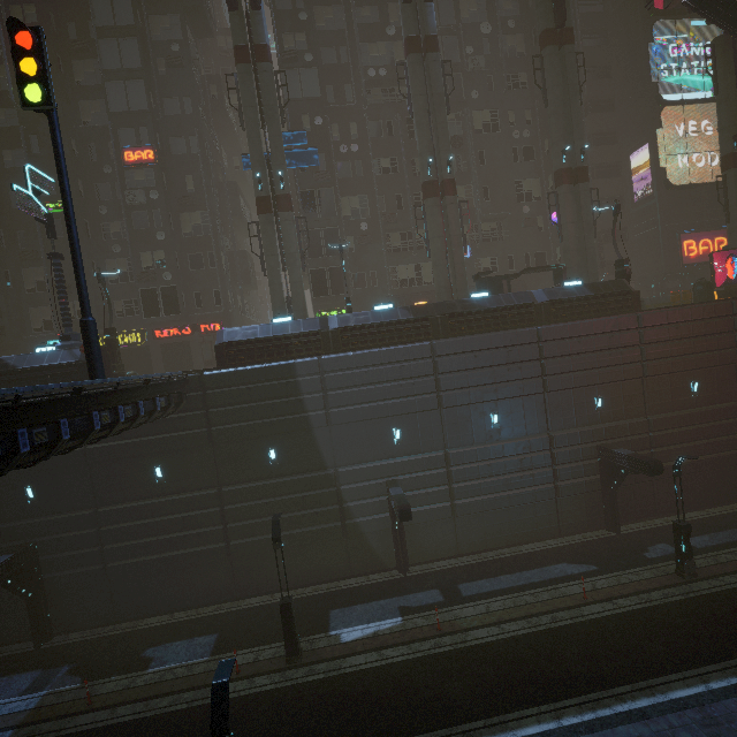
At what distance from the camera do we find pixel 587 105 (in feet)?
113

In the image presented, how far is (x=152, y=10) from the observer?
28203 mm

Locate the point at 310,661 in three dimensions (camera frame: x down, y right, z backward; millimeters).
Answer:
(11619, -2306, -14609)

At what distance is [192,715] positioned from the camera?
42.7 ft

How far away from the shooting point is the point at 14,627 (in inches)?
717

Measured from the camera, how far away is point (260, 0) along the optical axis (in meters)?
22.1

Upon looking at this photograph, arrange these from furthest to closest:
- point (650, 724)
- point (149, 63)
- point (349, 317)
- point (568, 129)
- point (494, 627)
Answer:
point (149, 63)
point (568, 129)
point (349, 317)
point (494, 627)
point (650, 724)

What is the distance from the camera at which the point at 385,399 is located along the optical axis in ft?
64.0

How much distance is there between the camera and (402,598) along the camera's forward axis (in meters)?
17.6

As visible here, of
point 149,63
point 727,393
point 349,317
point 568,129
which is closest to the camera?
point 349,317

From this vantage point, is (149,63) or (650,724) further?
(149,63)

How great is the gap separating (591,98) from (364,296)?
28784mm

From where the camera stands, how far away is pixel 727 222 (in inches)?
1037

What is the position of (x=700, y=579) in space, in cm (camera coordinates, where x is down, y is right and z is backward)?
(928, 1459, -1619)

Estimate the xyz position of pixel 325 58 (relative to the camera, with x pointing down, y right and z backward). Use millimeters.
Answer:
(-24937, -3470, -29609)

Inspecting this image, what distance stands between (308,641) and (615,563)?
589 inches

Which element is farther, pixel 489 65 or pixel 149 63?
pixel 489 65

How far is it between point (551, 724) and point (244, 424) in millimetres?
16155

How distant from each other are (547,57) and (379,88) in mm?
13082

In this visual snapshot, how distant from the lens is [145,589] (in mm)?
18766

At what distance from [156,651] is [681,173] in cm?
4908

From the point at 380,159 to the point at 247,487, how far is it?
26.9 m

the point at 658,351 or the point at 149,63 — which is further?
the point at 149,63
